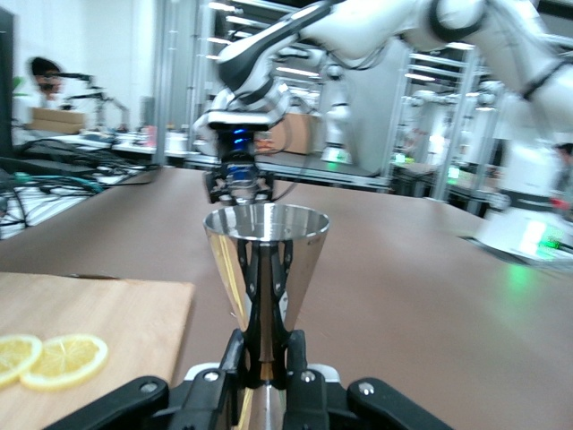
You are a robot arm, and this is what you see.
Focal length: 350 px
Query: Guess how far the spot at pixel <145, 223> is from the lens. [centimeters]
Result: about 68.3 cm
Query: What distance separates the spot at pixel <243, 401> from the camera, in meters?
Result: about 0.142 m
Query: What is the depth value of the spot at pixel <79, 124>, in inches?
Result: about 88.5 in
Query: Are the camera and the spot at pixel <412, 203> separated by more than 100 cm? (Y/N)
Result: Y
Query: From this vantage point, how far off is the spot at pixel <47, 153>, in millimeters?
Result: about 1006 mm
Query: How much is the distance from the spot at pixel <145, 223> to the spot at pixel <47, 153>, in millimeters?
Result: about 570 mm
